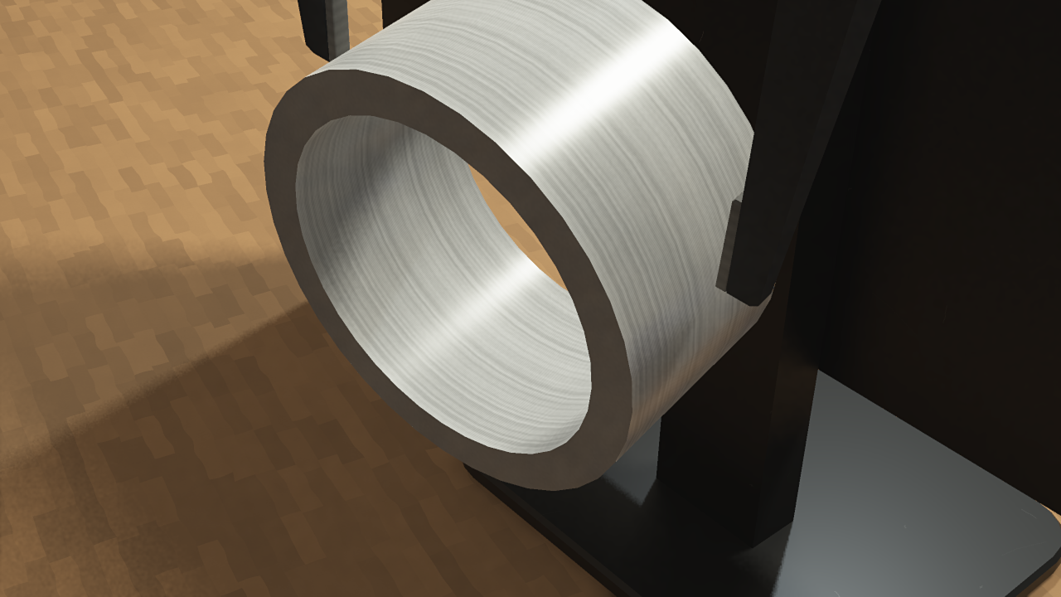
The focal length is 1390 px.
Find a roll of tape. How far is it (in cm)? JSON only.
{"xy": [579, 172], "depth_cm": 23.2}
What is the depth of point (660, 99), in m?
0.25
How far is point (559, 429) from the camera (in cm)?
28.0
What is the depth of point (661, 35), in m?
0.25
